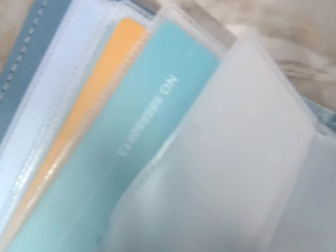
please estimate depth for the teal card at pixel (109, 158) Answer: 10.0 cm
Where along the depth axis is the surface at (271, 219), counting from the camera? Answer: 10.3 cm
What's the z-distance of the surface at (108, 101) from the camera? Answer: 9.8 cm
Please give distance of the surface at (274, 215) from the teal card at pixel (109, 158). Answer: 5.4 cm
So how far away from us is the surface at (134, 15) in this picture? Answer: 9.5 cm
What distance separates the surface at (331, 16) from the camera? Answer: 10.6 cm
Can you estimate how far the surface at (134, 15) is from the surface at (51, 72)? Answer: 3.0 cm
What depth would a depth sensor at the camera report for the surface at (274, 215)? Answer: 10.3 cm
